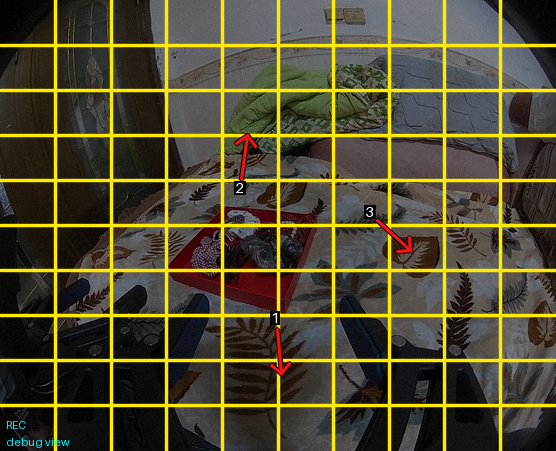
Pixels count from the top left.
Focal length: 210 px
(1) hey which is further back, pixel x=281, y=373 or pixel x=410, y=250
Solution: I think pixel x=410, y=250.
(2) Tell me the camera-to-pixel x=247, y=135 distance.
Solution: The camera is 763 millimeters from pixel x=247, y=135.
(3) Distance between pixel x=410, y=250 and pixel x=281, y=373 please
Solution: Roughly 345 millimeters.
